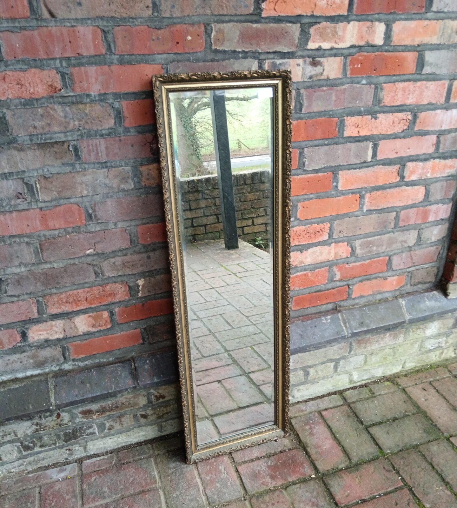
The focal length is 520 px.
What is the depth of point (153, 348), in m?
1.384
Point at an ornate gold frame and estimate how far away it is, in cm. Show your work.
Pixel: (280, 243)
Opposite edges: (228, 73), (237, 448)
Size in pixels = √((237 - 228)² + (448 - 73)²) = 375 px
True size ≈ 90.7 cm
Depth = focal length × true size / size in pixels = 520 × 90.7 / 375 = 125.8 cm
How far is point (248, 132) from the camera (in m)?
1.196
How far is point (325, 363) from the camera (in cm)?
156.2
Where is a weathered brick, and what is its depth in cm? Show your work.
Pixel: (60, 118)
Opposite edges: (8, 121), (113, 115)
Size in pixels = √((113 - 8)² + (121 - 115)²) = 105 px
True size ≈ 22.6 cm
Depth = focal length × true size / size in pixels = 520 × 22.6 / 105 = 111.9 cm
